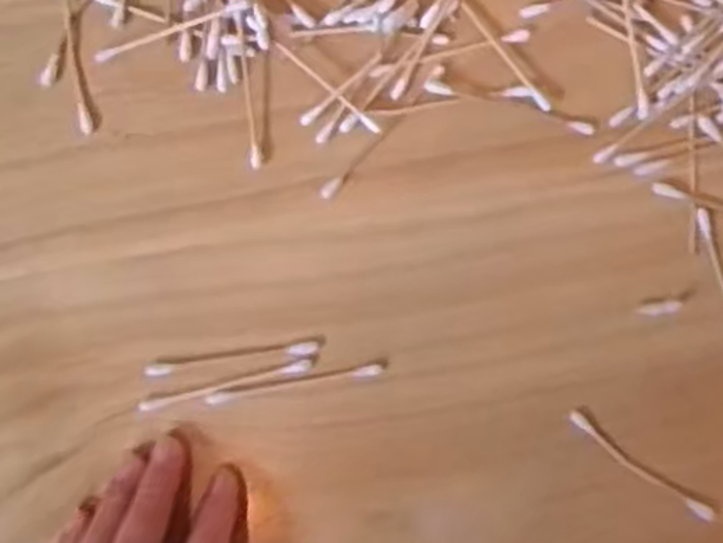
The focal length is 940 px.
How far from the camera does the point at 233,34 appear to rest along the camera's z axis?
385mm

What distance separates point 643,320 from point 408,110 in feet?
0.432

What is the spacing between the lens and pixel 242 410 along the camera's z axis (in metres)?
0.397

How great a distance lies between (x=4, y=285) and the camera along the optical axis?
1.348 feet

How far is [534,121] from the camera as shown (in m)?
0.383

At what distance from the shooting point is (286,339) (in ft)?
1.307

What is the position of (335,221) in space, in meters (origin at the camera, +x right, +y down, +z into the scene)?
(-0.010, -0.021, 0.391)

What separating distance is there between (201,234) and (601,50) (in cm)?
18.5

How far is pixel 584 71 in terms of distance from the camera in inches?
15.09

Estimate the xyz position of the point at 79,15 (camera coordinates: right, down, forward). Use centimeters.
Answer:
(-11.7, -10.8, 39.9)

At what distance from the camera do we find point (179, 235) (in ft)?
1.323

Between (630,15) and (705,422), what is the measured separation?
17.2 cm

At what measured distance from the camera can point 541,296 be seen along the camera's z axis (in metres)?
0.389

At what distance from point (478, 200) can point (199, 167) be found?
0.117 metres

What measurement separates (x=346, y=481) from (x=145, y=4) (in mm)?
217

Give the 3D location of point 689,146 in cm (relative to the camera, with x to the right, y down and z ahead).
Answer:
(13.7, -5.2, 37.6)

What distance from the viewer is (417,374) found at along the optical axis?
15.57 inches

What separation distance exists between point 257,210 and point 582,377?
0.498 ft
